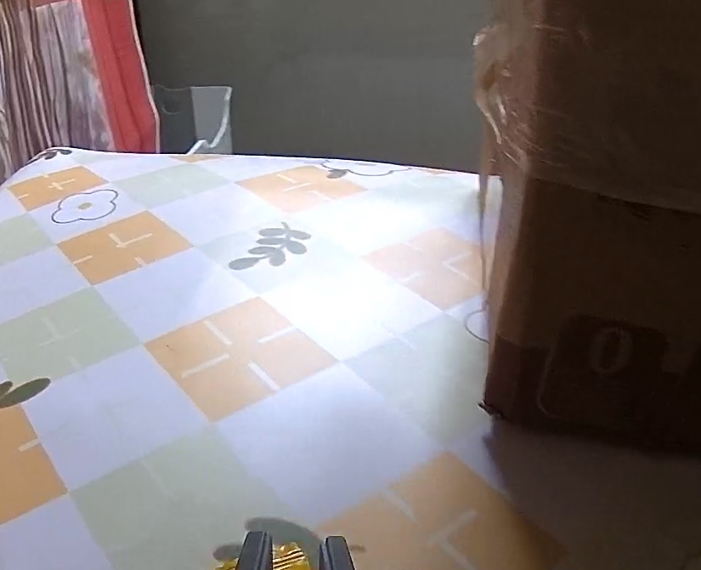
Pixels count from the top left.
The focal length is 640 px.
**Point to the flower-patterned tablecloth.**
x=135, y=334

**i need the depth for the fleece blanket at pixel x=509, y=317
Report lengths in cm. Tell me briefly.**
This photo doesn't show any fleece blanket.

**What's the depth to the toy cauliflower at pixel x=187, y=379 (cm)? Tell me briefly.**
I can't see the toy cauliflower here.

